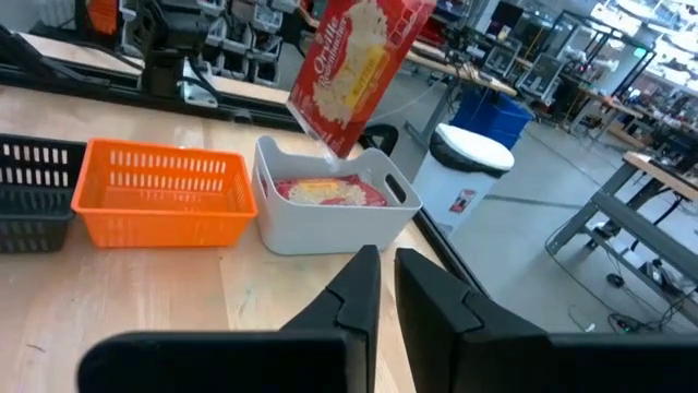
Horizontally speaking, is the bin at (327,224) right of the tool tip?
No.
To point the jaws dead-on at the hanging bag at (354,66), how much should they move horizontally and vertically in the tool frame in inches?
0.3 inches to the left, 2.2 inches up.
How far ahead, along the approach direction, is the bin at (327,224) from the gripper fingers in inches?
9.9 inches.
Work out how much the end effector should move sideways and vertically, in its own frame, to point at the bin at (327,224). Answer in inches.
1.4 inches to the left, 4.1 inches down.
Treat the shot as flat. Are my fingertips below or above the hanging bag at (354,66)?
Below.
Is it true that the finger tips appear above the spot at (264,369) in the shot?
Yes.
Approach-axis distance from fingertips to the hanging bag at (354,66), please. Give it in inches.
9.7 inches.
